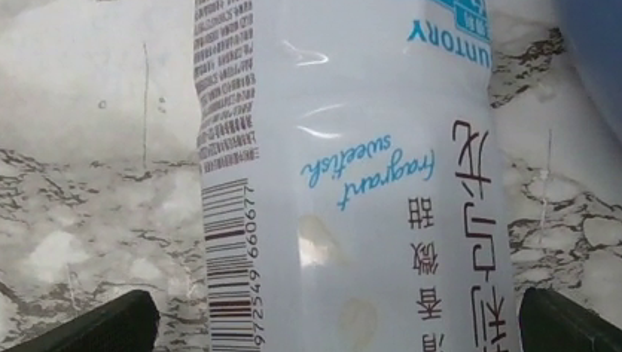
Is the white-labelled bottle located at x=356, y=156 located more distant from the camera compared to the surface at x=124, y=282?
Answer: no
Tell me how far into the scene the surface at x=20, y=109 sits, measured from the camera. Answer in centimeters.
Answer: 17.8 centimeters
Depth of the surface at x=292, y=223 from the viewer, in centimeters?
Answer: 11.0 centimeters
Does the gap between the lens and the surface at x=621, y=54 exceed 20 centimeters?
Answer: no
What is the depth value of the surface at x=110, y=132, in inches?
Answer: 7.0 inches
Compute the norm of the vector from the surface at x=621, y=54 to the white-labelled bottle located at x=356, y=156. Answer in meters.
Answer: 0.058 meters
